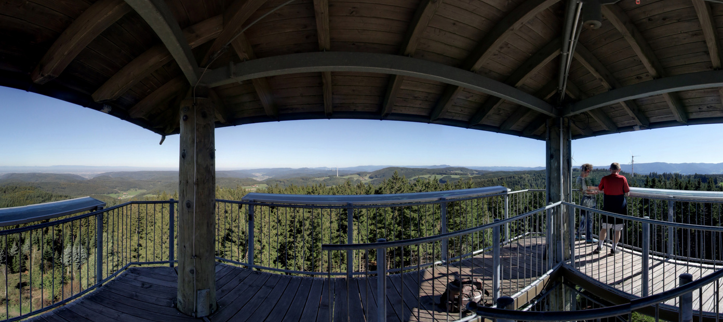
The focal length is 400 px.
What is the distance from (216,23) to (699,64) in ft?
22.8

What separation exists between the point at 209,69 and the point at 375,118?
3161 millimetres

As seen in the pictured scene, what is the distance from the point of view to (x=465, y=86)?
600 centimetres

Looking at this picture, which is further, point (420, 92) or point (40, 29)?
point (420, 92)

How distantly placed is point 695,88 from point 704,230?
212 cm

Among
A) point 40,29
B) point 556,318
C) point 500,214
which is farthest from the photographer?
point 500,214

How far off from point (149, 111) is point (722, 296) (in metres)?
9.18

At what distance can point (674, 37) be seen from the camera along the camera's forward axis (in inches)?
207

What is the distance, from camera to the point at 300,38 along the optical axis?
553 centimetres

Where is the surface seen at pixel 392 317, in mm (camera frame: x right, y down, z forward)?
(481, 1994, 5286)

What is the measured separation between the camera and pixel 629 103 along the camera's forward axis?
7.28m

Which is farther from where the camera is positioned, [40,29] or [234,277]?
[234,277]

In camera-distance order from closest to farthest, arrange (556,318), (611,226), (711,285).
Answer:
(556,318)
(711,285)
(611,226)

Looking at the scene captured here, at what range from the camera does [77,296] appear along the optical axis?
19.9 ft

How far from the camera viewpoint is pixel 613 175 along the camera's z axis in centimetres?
664

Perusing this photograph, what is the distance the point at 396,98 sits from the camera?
727 cm

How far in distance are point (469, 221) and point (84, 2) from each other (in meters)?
10.2

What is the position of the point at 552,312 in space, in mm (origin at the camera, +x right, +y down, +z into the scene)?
(1252, 964, 2459)

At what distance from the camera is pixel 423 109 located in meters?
7.59

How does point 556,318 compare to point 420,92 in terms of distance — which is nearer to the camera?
point 556,318

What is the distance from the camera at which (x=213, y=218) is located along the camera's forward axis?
17.9 ft

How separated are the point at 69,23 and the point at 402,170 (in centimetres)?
5760

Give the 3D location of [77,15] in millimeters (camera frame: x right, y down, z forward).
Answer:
(-2904, -1556, 4761)
